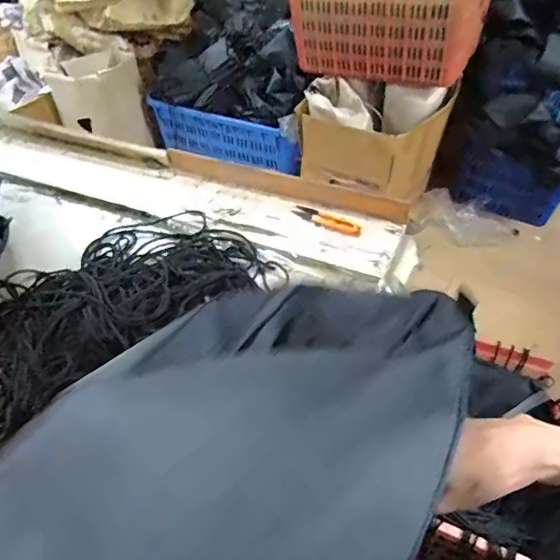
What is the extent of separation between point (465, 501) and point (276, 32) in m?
1.764

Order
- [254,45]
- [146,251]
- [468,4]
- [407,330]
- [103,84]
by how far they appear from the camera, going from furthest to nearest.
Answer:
1. [254,45]
2. [103,84]
3. [468,4]
4. [146,251]
5. [407,330]

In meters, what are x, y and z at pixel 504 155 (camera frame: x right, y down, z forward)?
(0.735, -0.404, 1.570)

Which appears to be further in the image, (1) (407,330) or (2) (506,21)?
(2) (506,21)

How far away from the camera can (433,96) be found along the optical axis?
1463 millimetres

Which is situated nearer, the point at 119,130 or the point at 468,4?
the point at 468,4

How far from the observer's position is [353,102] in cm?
149.3

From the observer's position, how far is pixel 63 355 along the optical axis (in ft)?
1.508

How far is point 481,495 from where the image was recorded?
0.952ft

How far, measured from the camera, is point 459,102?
1522 millimetres

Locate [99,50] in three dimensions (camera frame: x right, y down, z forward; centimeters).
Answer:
(-64.2, -81.2, 169.4)

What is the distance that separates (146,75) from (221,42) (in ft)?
1.278

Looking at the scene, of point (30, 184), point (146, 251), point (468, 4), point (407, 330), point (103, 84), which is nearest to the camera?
point (407, 330)

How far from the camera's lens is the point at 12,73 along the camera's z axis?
176.8 cm

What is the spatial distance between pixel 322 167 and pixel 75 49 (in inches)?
39.13

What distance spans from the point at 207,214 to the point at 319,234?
0.515 feet

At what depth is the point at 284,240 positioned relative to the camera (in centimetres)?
60.9

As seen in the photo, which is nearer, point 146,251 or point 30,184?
point 146,251

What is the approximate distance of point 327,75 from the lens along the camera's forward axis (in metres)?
1.496

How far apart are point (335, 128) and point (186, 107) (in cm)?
56.4

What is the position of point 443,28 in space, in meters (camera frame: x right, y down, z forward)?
(0.419, -0.645, 1.245)

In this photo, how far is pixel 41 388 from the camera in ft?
1.453

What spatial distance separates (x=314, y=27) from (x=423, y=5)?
330 mm
